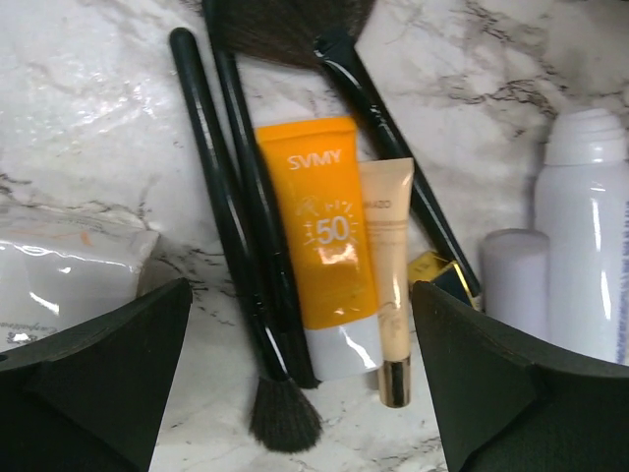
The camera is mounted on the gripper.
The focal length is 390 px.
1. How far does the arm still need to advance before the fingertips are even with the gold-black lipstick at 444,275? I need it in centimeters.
The gold-black lipstick at 444,275 lies ahead of the gripper tips, along the gripper axis, by 2.4 centimeters.
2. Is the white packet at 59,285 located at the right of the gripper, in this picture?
No.
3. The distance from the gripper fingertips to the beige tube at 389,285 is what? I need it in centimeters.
The gap between the jaw tips and the beige tube at 389,285 is about 5.1 centimeters.
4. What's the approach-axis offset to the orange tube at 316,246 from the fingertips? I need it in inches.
Along where the gripper points, the separation between its tips and the orange tube at 316,246 is 0.9 inches.
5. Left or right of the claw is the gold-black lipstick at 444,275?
With the gripper as reference, the gold-black lipstick at 444,275 sits to the right.
